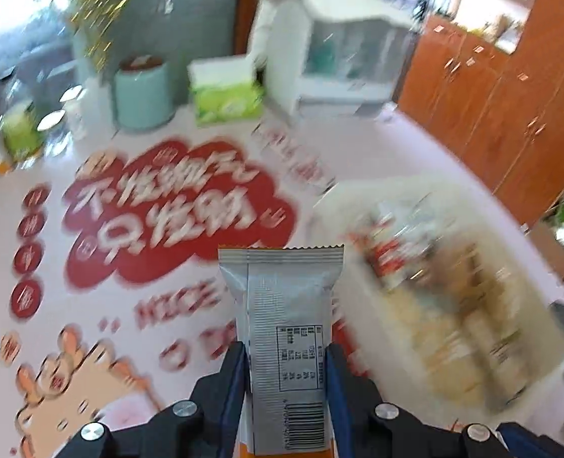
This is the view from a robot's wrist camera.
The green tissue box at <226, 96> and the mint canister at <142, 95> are 6.1 in apart.
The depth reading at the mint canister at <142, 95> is 18.8 in.
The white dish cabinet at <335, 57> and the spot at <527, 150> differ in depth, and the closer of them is the white dish cabinet at <335, 57>.
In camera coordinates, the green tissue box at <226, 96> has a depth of 21.2 in.
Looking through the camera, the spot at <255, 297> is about 4.7 in away.
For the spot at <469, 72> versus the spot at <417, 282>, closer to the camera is the spot at <417, 282>.
